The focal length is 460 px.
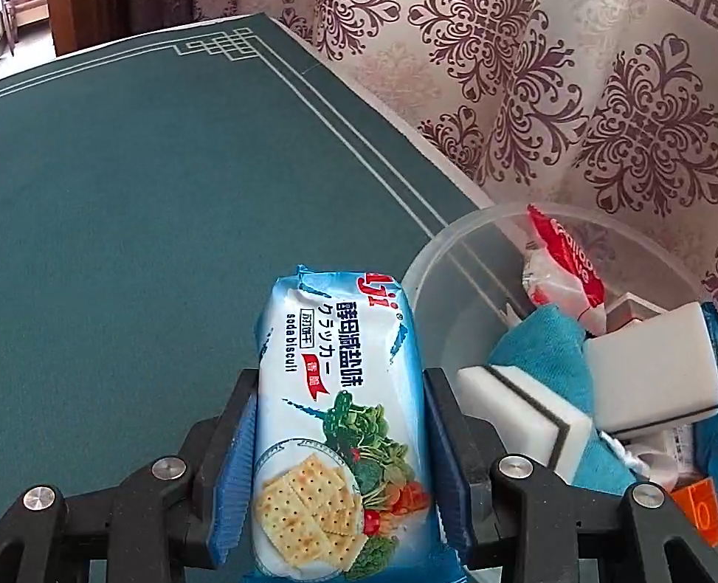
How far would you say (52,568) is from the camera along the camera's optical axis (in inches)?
2.01

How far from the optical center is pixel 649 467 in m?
0.15

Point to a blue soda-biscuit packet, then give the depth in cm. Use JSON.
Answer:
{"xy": [340, 430], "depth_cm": 9.9}

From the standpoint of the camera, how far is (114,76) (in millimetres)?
321

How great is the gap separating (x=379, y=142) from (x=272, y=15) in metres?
0.41

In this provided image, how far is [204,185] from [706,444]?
11.91 inches

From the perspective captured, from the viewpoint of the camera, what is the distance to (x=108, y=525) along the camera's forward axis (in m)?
0.07

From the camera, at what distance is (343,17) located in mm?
347

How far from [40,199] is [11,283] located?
0.07 meters

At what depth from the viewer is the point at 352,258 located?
241mm

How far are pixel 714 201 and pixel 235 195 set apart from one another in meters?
0.31

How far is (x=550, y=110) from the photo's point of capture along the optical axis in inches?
8.91

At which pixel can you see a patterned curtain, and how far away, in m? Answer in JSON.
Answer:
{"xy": [639, 98], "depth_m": 0.246}

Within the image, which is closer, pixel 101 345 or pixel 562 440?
pixel 562 440

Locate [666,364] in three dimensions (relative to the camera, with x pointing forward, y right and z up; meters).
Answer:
(0.156, 0.128, -0.032)

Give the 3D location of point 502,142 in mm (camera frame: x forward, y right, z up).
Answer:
(268, 92, 93)

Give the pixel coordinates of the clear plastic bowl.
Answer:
[440,253]

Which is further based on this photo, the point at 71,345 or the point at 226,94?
the point at 226,94

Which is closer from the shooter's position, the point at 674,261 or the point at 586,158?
the point at 674,261

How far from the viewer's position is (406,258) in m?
0.25
